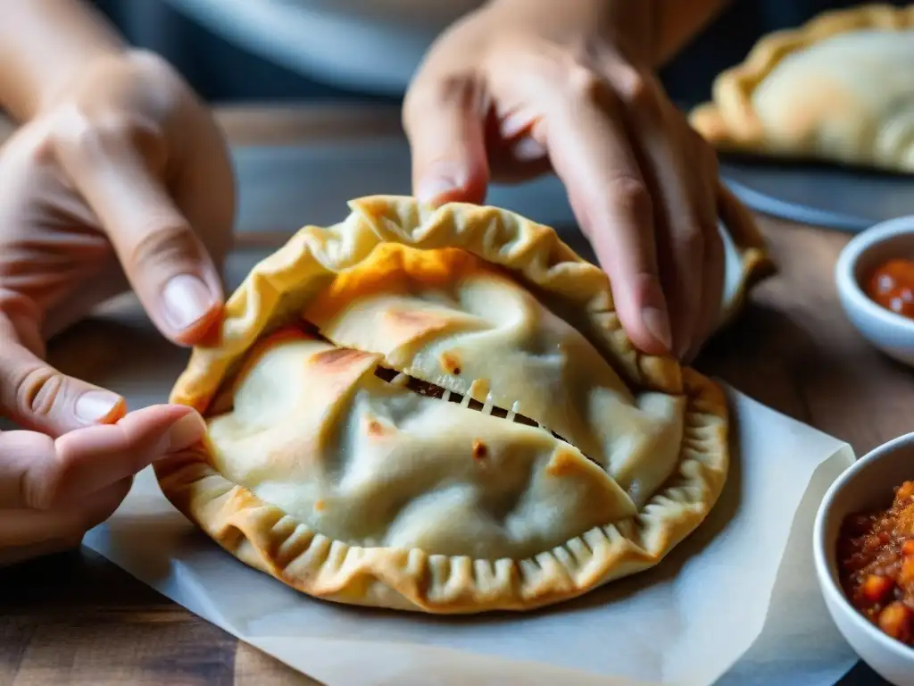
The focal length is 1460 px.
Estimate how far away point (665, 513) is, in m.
0.415
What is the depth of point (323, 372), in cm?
41.9
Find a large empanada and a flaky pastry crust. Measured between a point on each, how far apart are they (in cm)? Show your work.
Large empanada: at (444, 416), depth ~ 41.1 cm
Flaky pastry crust: at (420, 566), depth ~ 39.0 cm
Gap across the image ~ 4.0 cm
Depth gap = 41.1 - 39.0 = 2.1 cm
Distance = sqrt(gap across the image**2 + depth gap**2) = sqrt(4.0**2 + 2.1**2) = 4.5 cm
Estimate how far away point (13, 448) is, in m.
0.388
